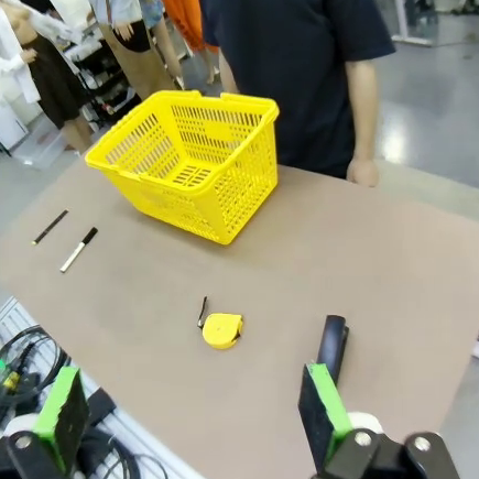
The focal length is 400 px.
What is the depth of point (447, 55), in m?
2.379
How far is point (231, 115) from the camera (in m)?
0.777
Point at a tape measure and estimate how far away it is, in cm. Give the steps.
Position in the image: (220, 328)
Endpoints: (208, 343), (224, 313)
Size in pixels = √((224 - 208)² + (343 - 313)²) = 34 px
True size ≈ 5.7 cm
Depth = focal length × true size / size in pixels = 400 × 5.7 / 34 = 67.1 cm
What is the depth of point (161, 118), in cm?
91.0
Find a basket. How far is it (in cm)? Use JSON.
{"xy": [187, 163], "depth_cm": 97.7}
